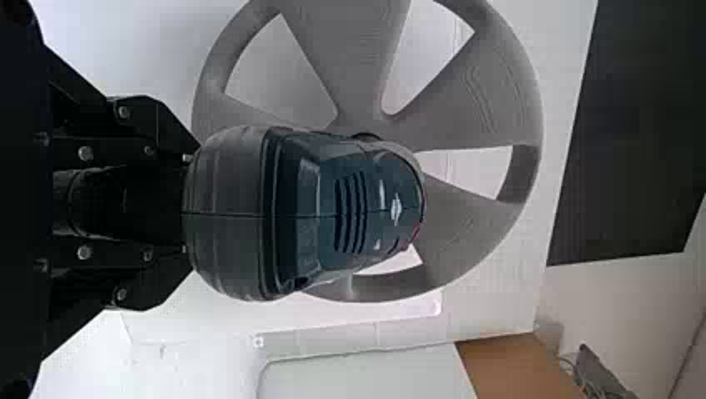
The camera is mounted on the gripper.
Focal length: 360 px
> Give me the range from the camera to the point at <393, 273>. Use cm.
approx. 36.1 cm
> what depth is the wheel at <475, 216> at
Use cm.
approx. 30.4 cm
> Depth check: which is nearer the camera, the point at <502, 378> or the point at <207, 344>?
the point at <207, 344>
